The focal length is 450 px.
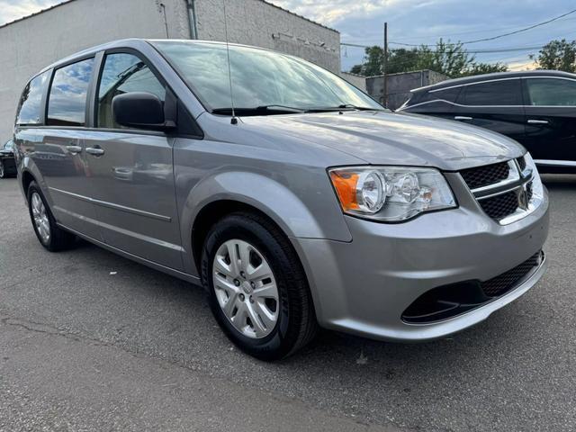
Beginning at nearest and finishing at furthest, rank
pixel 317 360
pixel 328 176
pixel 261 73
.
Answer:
pixel 328 176, pixel 317 360, pixel 261 73

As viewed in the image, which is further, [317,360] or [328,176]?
[317,360]

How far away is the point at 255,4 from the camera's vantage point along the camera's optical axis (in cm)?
1581

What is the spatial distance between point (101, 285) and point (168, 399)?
1.83 meters

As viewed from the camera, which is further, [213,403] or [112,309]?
[112,309]

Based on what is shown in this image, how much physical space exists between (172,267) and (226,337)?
584mm

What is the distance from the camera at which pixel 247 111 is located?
2609 mm

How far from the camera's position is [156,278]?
3762 millimetres

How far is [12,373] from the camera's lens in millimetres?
2455

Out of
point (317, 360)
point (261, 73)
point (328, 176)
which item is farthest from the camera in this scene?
point (261, 73)

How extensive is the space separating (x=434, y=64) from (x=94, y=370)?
5962cm

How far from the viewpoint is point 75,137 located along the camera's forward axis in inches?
140

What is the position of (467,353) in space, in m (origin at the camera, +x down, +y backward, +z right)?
(0.72, -2.38, 0.95)

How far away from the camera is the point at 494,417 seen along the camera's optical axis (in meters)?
1.90

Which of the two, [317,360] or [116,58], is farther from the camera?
[116,58]

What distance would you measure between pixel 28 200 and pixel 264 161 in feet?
12.9

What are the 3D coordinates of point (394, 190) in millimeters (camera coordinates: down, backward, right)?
(-109, -1914, 451)

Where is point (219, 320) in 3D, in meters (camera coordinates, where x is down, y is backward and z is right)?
(0.61, -2.61, -0.40)

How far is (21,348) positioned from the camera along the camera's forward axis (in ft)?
8.91

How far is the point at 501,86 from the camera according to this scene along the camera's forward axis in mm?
6594

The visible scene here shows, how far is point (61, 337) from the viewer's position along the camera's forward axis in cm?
283

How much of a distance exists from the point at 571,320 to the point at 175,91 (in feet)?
8.77

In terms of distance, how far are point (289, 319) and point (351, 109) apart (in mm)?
1602
